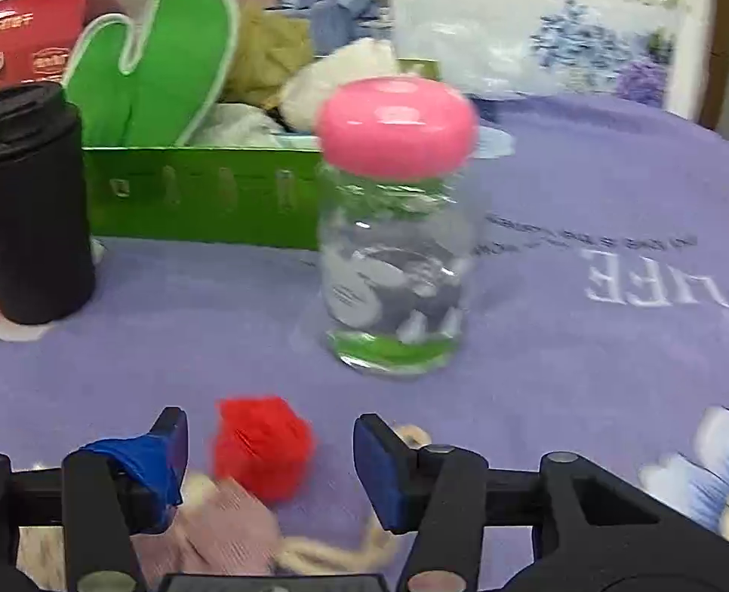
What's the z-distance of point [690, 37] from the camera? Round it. about 0.49 m
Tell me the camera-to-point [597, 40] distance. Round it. about 0.50 m
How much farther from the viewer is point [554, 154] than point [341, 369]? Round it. about 0.20 m
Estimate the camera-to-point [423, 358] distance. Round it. about 0.26 m
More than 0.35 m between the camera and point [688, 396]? no
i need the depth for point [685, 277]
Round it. about 0.33 m
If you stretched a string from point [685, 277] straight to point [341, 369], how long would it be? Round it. about 0.24 m
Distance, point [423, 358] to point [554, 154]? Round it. about 0.29 m
